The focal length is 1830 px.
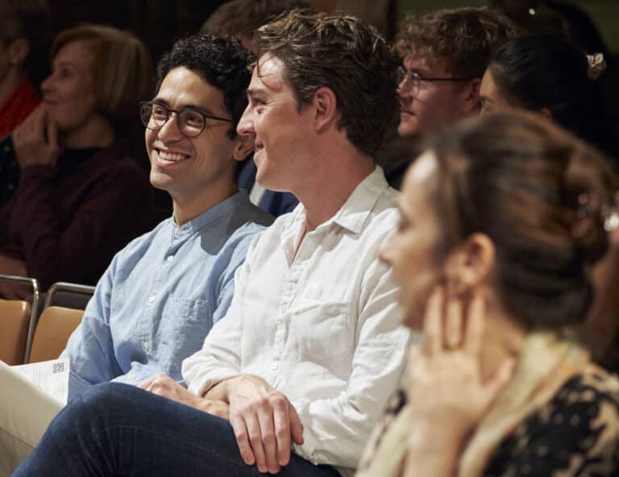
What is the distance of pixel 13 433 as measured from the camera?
3.79 metres

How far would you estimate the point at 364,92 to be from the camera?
375 cm

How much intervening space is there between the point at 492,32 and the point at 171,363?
1.46m

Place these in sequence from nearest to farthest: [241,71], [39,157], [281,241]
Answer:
[281,241] → [241,71] → [39,157]

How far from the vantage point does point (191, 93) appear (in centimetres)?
440

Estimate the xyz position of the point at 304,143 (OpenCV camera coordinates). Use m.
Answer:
(-0.01, -0.19, 3.72)

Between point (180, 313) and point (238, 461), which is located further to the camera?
point (180, 313)

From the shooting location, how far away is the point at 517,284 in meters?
1.89

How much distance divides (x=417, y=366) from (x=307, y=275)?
154 centimetres

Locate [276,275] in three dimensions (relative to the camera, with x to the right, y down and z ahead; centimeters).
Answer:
(-7, 7, 372)

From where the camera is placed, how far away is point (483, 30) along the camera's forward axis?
16.4 feet

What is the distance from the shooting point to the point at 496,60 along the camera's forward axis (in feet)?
13.6

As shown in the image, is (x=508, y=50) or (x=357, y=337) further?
(x=508, y=50)

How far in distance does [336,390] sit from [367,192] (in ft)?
1.46

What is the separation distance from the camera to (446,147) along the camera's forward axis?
1.98 meters

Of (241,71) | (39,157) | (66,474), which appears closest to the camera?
(66,474)

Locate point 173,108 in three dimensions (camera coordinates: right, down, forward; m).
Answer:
(-0.33, -0.31, 4.41)

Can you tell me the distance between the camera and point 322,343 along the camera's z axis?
11.2 feet

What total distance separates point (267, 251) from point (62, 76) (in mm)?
2917

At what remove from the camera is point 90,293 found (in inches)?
195

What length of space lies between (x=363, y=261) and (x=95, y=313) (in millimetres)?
1254

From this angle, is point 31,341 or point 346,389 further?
point 31,341

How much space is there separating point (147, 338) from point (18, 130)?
99.3 inches
